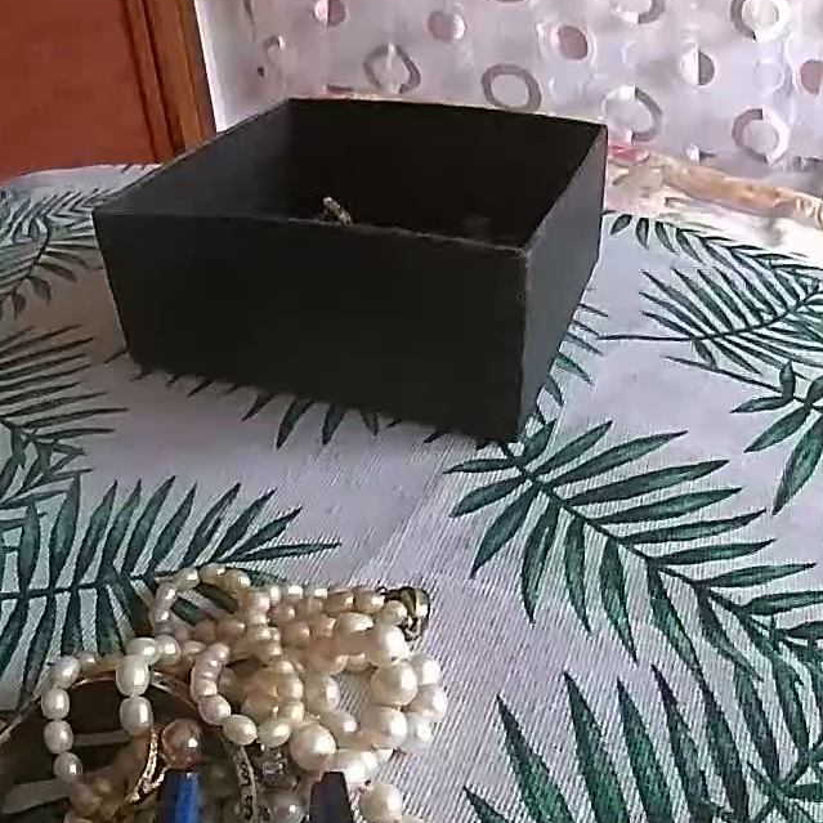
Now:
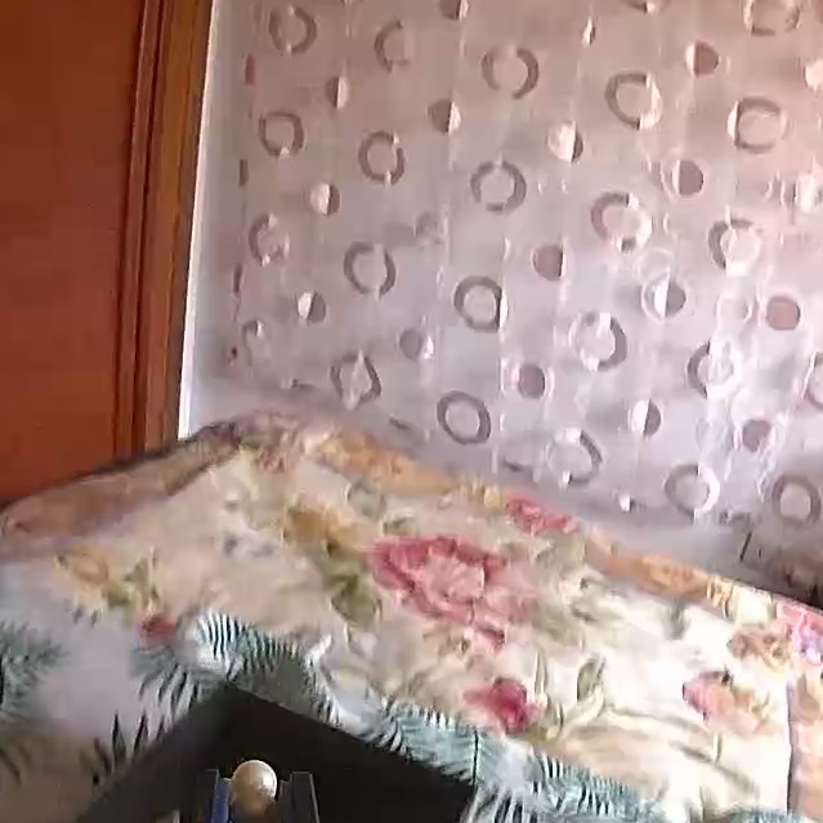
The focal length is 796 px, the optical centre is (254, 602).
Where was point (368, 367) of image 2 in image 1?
[402, 56]
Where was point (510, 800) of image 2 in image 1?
[646, 222]
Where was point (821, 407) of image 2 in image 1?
out of view
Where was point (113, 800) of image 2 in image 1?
[174, 196]
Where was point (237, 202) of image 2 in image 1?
out of view
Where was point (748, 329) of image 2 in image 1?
out of view
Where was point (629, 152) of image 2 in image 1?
out of view
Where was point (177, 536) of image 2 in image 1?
hidden
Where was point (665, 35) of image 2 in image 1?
out of view
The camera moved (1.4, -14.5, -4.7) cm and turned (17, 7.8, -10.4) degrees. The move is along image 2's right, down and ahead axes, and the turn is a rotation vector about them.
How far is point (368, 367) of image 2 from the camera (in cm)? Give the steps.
Same point in image 1: (402, 56)
Lens distortion: too large to triangulate
Depth by eye: about 216.6 cm
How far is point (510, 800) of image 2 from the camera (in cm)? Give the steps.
Same point in image 1: (646, 222)
Lens distortion: too large to triangulate
Depth by eye: about 38.7 cm
